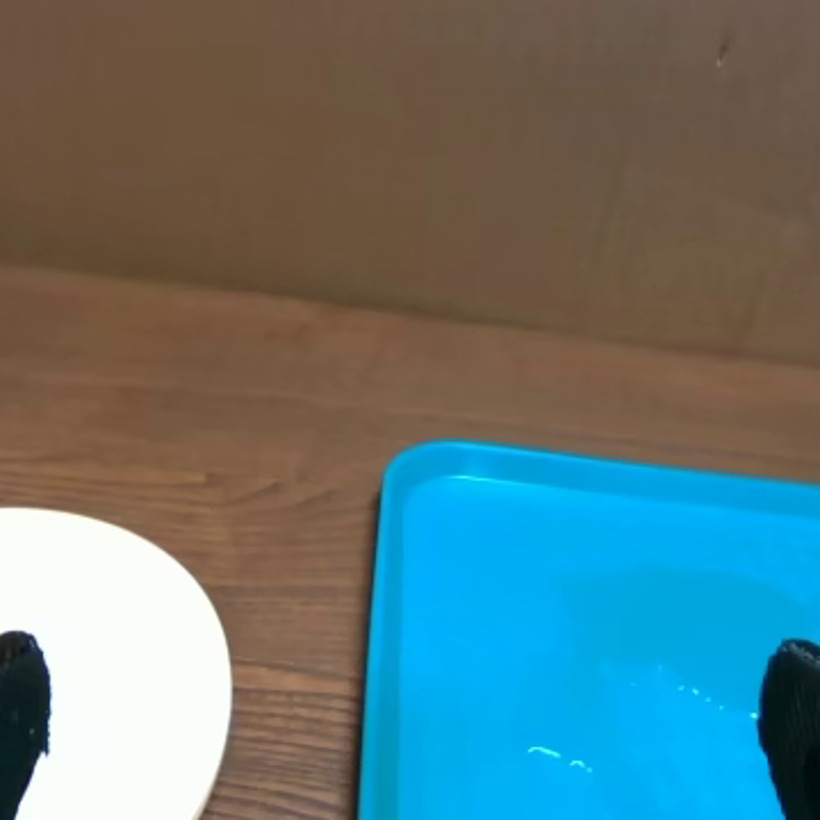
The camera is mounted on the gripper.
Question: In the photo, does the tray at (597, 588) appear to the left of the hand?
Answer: no

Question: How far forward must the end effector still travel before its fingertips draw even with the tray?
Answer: 8.3 inches

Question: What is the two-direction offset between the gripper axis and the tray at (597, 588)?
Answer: right 3.6 inches / down 6.3 inches

